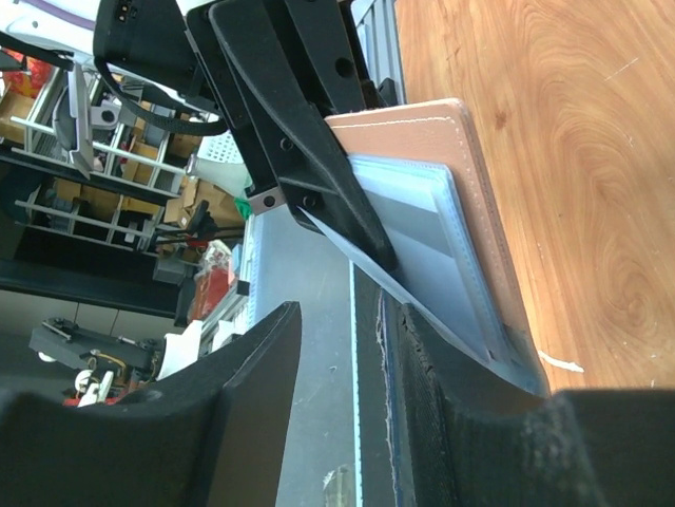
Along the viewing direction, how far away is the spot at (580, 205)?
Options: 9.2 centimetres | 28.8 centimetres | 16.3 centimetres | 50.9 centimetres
28.8 centimetres
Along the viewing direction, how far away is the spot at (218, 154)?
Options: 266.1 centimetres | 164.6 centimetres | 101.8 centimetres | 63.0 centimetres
101.8 centimetres
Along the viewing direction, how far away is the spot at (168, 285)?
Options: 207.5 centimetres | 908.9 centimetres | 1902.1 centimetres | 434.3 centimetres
434.3 centimetres
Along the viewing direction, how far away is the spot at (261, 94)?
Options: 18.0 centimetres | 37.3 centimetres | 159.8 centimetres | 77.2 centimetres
18.0 centimetres
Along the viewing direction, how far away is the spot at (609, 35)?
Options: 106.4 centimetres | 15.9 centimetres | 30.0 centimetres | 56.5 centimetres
30.0 centimetres
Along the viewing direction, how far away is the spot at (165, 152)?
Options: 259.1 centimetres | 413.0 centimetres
413.0 centimetres
